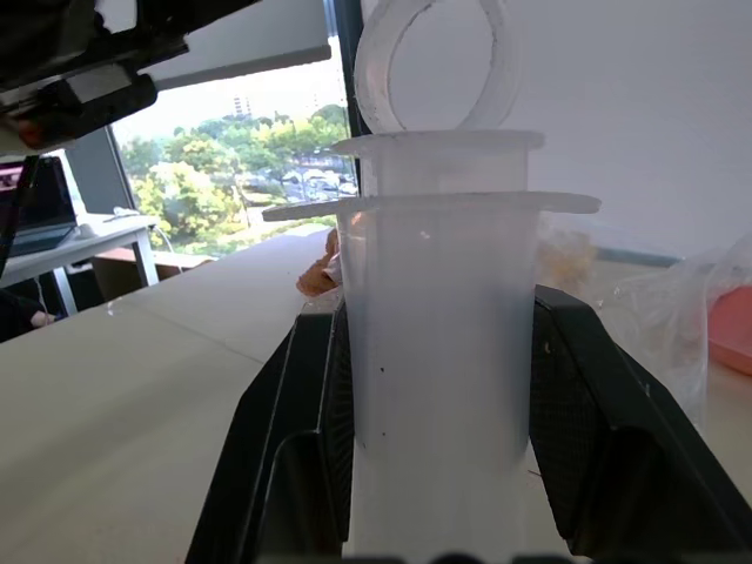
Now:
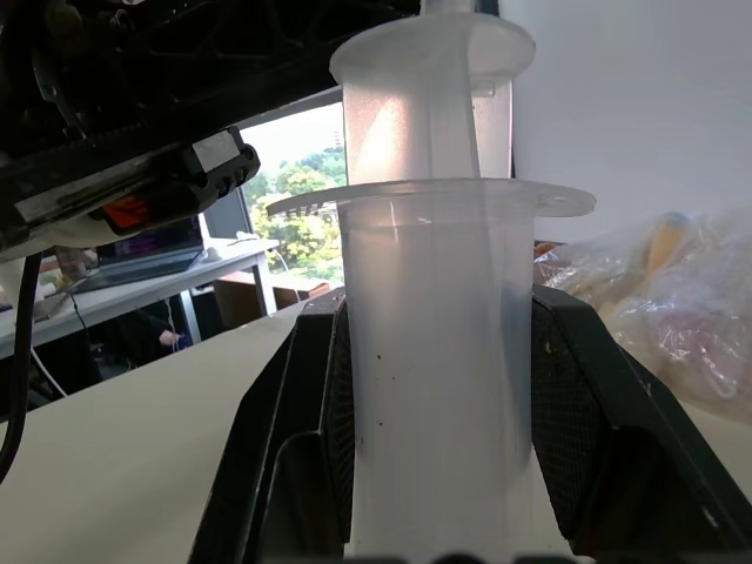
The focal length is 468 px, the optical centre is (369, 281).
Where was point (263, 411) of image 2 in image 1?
on the gripper
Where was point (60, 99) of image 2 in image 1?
out of view
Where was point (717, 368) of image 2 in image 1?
hidden
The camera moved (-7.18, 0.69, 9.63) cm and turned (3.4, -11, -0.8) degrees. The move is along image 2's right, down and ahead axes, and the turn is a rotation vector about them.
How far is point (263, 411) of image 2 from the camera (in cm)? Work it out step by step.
Match in image 1: it moves with the camera, so can't triangulate
Depth by eye ≈ 6.4 cm
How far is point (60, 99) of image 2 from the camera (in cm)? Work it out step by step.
Match in image 1: out of view, so can't triangulate
Depth by eye ≈ 8.8 cm
